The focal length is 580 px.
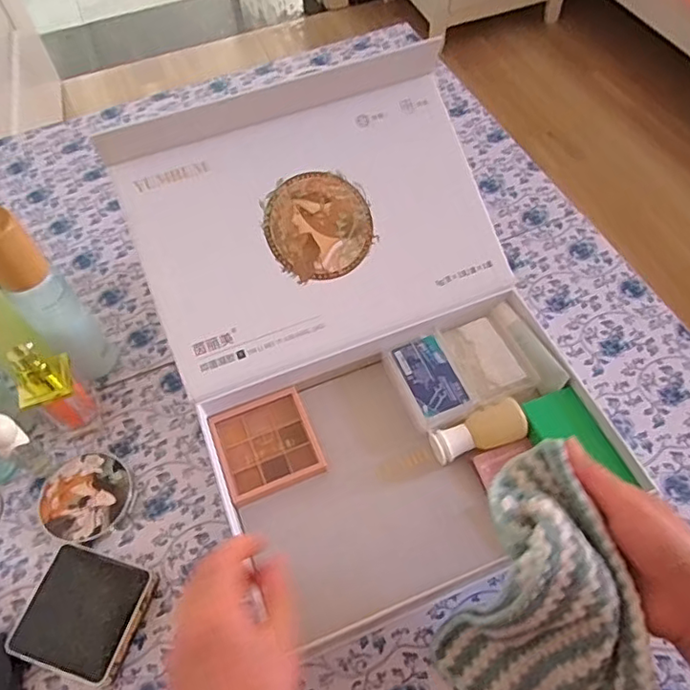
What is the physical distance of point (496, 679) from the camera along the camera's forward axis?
1.208ft

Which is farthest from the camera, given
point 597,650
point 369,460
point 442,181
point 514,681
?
point 442,181

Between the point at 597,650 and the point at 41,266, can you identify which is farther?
the point at 41,266

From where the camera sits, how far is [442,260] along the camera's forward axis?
1.616ft

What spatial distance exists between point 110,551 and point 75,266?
29.9cm

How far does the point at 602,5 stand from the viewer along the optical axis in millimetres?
1850

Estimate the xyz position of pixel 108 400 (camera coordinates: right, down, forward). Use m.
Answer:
(-0.205, 0.049, 0.506)

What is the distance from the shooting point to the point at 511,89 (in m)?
1.718

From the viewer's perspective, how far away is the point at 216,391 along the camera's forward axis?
0.455 metres

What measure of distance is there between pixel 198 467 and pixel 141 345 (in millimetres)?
137

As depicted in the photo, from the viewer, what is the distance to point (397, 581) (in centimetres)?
42.0

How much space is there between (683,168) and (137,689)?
1641 millimetres

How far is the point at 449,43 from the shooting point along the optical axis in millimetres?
1809

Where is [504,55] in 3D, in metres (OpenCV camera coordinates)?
(0.486, -0.883, 1.781)

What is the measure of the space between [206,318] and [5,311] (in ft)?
0.490

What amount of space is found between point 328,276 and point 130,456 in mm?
219

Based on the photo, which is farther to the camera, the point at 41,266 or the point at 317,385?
the point at 317,385

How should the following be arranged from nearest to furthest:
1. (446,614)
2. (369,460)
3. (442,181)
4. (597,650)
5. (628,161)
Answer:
(597,650)
(446,614)
(369,460)
(442,181)
(628,161)

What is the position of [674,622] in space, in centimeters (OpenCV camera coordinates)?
(17.4, 14.7, 30.9)

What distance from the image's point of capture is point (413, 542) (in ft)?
1.406

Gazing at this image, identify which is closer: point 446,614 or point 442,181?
point 446,614

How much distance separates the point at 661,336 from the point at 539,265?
0.126m

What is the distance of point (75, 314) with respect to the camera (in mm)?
474
